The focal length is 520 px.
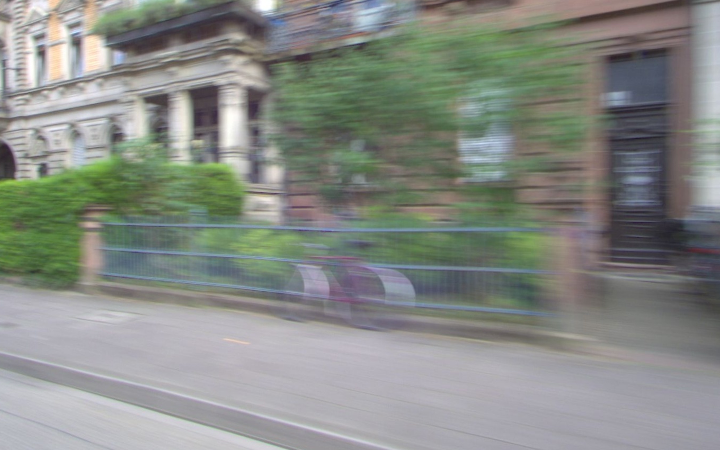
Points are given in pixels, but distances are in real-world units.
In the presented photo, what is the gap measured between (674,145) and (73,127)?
59.1 ft

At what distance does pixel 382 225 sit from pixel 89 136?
48.9ft

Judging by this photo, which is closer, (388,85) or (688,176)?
(388,85)

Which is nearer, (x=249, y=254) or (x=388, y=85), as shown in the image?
(x=388, y=85)

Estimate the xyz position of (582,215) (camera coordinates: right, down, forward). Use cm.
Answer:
(209, -9, 518)

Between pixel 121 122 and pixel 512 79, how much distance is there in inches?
586

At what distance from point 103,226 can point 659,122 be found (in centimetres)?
1035

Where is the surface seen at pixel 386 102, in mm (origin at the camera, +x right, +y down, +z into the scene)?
(341, -1605, 7098)

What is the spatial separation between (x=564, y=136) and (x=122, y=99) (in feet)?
49.1

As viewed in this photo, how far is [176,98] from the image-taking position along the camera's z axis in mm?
12896

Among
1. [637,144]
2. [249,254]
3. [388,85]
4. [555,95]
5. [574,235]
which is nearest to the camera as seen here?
[574,235]

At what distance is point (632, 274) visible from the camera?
10.4m

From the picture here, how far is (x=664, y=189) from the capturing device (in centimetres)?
1036

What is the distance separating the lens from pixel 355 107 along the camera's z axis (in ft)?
26.5

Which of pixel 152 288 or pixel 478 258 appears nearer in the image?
pixel 478 258

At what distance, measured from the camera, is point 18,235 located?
931 centimetres

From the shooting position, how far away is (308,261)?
6679 mm

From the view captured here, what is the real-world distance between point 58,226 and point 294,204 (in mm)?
6170

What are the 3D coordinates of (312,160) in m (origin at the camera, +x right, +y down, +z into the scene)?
(-0.72, -0.93, 7.78)

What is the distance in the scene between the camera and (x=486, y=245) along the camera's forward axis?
744cm

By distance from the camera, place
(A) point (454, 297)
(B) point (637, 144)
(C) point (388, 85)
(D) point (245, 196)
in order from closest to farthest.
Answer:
1. (C) point (388, 85)
2. (A) point (454, 297)
3. (B) point (637, 144)
4. (D) point (245, 196)

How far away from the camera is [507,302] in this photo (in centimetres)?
692

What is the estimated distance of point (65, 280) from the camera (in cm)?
875
